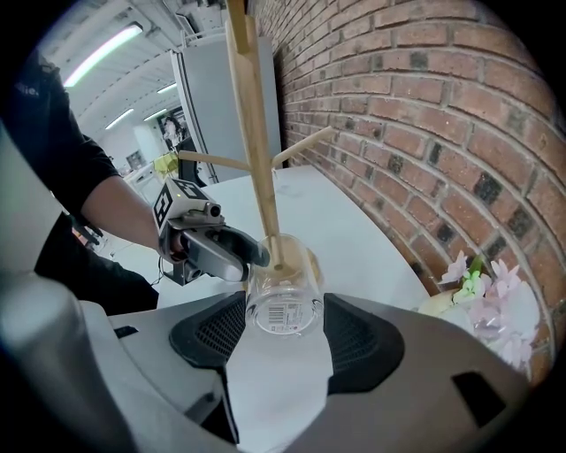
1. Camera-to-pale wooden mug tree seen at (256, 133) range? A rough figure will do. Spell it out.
Ninety-three millimetres
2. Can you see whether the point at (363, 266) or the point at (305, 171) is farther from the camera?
The point at (305, 171)
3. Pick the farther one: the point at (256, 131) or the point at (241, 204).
The point at (241, 204)
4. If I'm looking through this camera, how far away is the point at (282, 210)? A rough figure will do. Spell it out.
Four hundred eighteen millimetres
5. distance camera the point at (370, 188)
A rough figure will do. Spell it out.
Three hundred forty-three millimetres
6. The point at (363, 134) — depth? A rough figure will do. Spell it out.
Two hundred ninety-three millimetres
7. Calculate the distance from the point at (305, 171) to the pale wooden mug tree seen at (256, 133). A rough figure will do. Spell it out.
Five hundred seventy millimetres
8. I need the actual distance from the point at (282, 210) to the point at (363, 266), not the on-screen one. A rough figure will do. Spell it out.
Two hundred seventy-six millimetres
